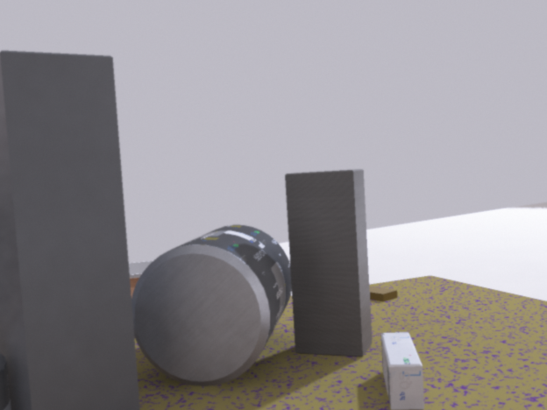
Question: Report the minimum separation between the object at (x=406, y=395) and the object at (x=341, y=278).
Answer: 26 mm.

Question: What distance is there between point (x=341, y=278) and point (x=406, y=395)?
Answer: 92 mm.

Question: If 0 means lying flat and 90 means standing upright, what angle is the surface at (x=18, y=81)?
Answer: 90°.

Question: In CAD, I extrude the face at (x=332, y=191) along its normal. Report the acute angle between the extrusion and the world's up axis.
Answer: 90°.

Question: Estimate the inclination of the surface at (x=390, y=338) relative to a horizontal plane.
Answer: 0°.

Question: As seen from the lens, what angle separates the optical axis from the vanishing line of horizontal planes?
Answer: 3°.

